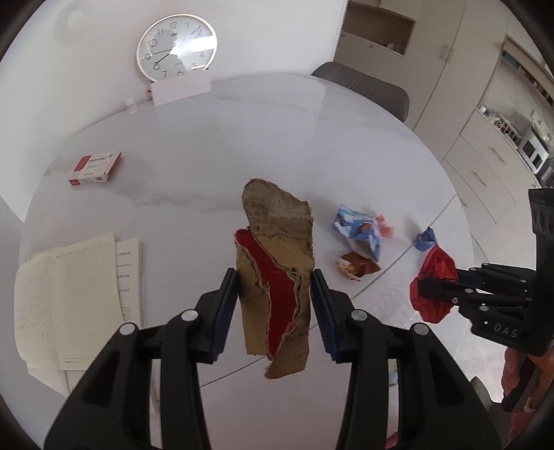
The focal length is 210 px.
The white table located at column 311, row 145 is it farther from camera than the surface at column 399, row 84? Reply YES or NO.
NO
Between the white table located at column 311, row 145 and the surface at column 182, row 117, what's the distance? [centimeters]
32.6 cm
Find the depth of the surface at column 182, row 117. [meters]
0.451 m
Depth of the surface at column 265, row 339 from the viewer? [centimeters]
10.3 cm
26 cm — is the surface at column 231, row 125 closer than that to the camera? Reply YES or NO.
NO
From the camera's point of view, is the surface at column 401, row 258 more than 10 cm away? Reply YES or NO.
YES
